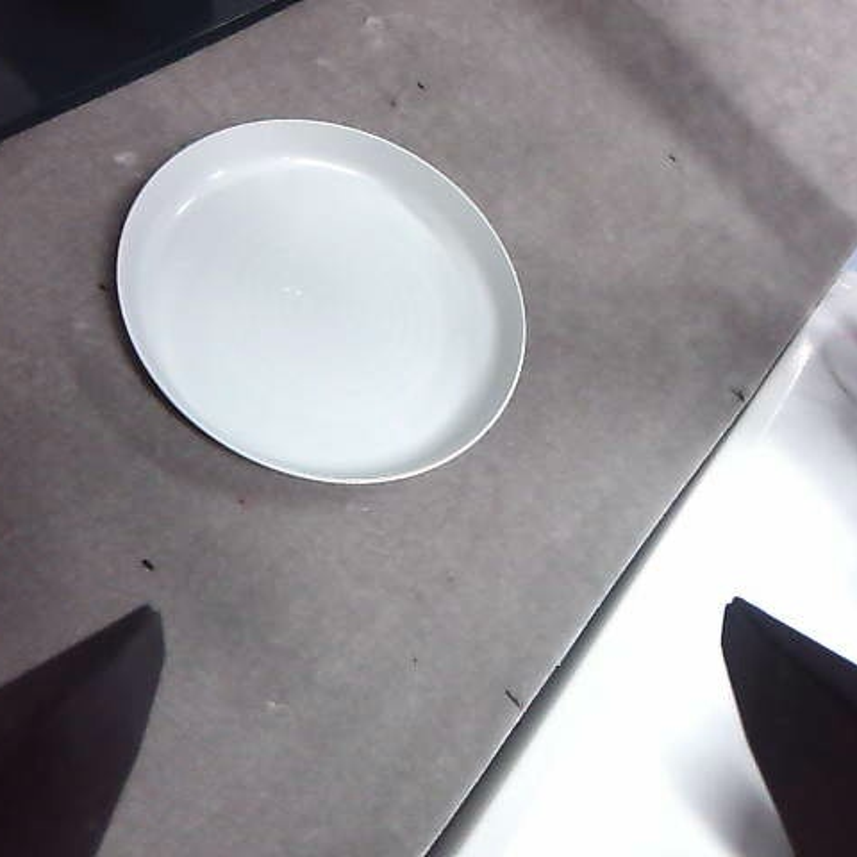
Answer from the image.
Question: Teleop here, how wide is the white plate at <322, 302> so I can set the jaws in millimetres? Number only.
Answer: 188

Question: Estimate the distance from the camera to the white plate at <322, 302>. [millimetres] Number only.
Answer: 383

